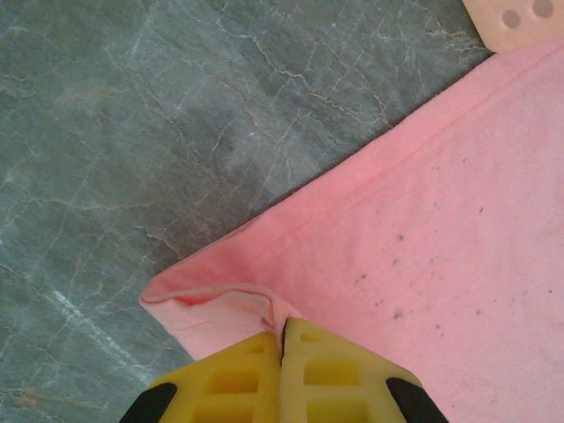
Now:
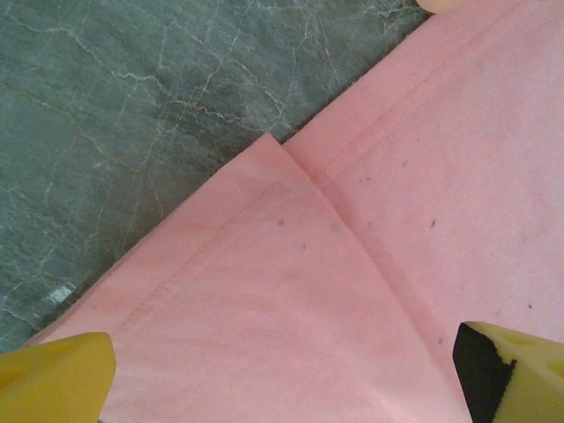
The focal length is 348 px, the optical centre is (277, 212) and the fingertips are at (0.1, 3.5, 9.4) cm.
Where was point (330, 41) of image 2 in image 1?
[422, 65]
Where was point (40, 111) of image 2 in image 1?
[222, 90]
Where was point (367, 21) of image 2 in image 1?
[448, 54]
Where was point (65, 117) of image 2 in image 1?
[237, 97]
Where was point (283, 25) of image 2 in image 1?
[392, 50]
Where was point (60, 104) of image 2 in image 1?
[236, 87]
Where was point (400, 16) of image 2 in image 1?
[470, 53]
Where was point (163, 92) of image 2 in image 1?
[306, 87]
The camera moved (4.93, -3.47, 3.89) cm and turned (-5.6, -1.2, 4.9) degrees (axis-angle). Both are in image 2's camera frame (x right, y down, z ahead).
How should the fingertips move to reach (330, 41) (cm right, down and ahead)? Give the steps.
Match in image 1: (422, 65)
Lens distortion: small
With the camera's turn undone = (422, 65) rotated by (5.6, 1.2, -4.9) degrees = (423, 8)
Disparity in x = 423 − 330 = 93 px
Pixels from centre = 423 − 277 = 146 px
Depth = (focal length × move right − pixels from centre × move ahead) ÷ disparity = (348 × 4.93 − 146 × 3.89) ÷ 93 = (1715.64 − 567.94) ÷ 93 = 1147.7 ÷ 93 = 12.3 cm
Right of the camera = (x − centre x) × depth ÷ focal length = (330 − 277) × 12.3 ÷ 348 = 1.9 cm
Down from the camera = (y − centre y) × depth ÷ focal length = (41 − 212) × 12.3 ÷ 348 = -6.0 cm
From the fingertips = (right, down, depth) − fingertips = (1.9, -6.0, 12.3) − (0.1, 3.5, 9.4) = (1.8, -9.5, 2.9) cm
If I closed now, would that point be between the fingertips? no
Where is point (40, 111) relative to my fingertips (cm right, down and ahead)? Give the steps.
Match in image 1: (222, 90)
Lens distortion: small
With the camera's turn undone = (222, 90) rotated by (5.6, 1.2, -4.9) degrees = (215, 56)
Disparity in x = 215 − 40 = 175 px
Pixels from centre = 215 − 277 = -62 px
Depth = (focal length × move right − pixels from centre × move ahead) ÷ disparity = (348 × 4.93 − (-62) × 3.89) ÷ 175 = (1715.64 − (-241.18)) ÷ 175 = 1956.82 ÷ 175 = 11.2 cm
Right of the camera ≈ -7.8 cm
Down from the camera ≈ -3.3 cm
From the fingertips = (right, down, depth) − fingertips = (-7.8, -3.3, 11.2) − (0.1, 3.5, 9.4) = (-7.9, -6.8, 1.8) cm
If I closed now, would that point be between the fingertips? no
